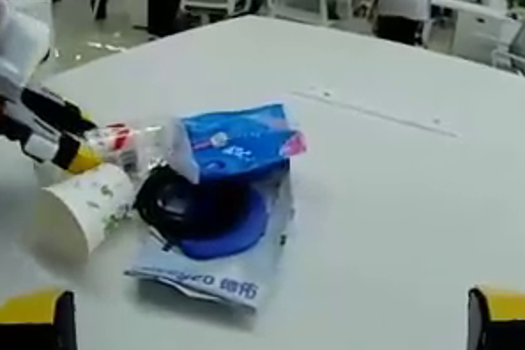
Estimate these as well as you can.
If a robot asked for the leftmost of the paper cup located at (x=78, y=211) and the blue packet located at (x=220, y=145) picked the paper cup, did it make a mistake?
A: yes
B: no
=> B
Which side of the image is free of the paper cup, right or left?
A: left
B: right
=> B
